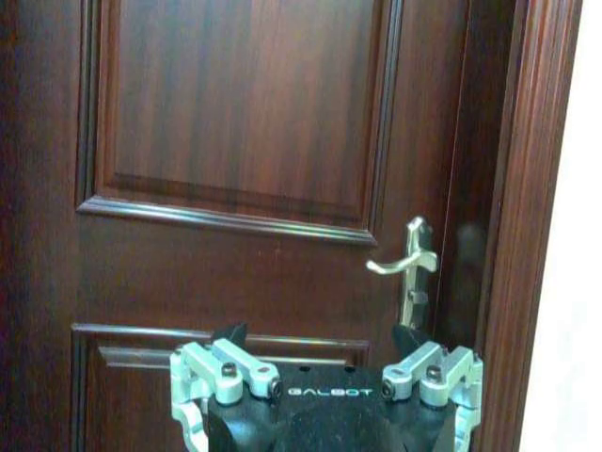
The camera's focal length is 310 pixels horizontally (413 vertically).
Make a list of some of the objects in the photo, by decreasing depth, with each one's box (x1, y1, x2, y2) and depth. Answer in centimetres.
1. silver door handle: [366, 217, 438, 329], 49.7 cm
2. brown wooden door: [10, 0, 469, 450], 44.6 cm

